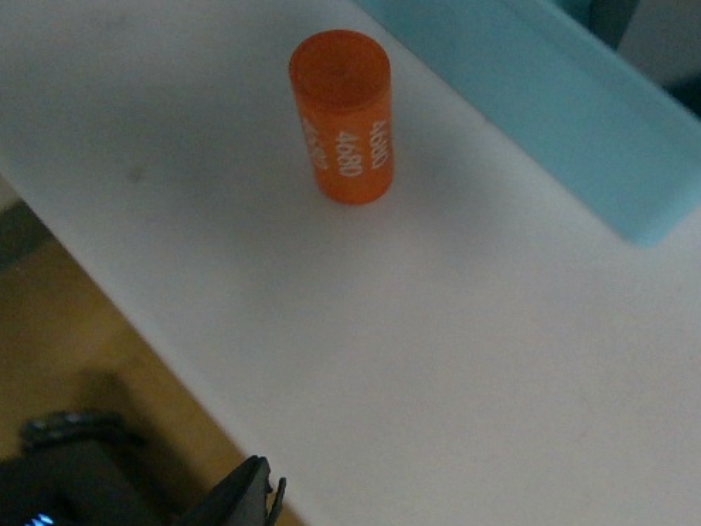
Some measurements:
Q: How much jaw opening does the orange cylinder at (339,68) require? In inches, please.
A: 1.6
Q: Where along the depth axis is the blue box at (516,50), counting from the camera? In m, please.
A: 0.273
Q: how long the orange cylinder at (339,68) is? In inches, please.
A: 3.4
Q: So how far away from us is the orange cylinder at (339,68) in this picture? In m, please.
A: 0.252
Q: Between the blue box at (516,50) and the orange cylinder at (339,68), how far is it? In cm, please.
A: 8.8
